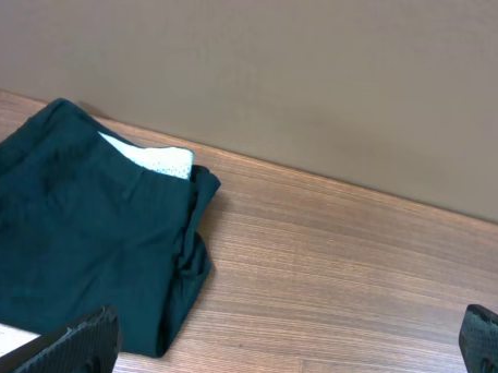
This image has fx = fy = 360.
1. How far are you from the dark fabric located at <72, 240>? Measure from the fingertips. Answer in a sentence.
The separation between the fingertips and the dark fabric located at <72, 240> measures 40.3 cm.
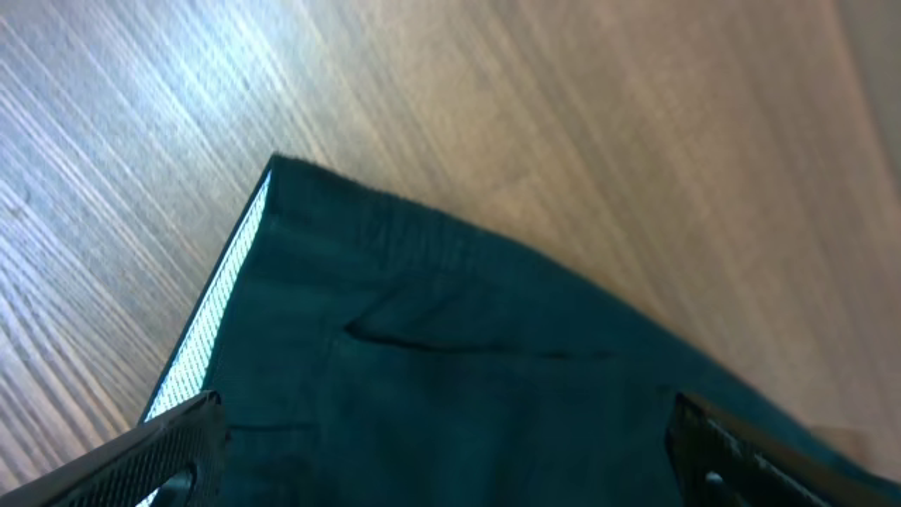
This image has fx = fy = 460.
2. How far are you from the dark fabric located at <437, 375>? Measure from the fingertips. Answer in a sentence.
The separation between the fingertips and the dark fabric measures 14.8 cm.
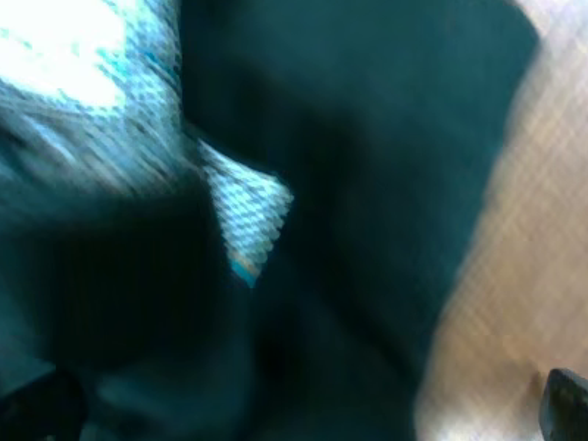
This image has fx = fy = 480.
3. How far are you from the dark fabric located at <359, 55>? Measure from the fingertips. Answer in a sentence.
The separation between the fingertips and the dark fabric located at <359, 55> measures 6.9 cm.
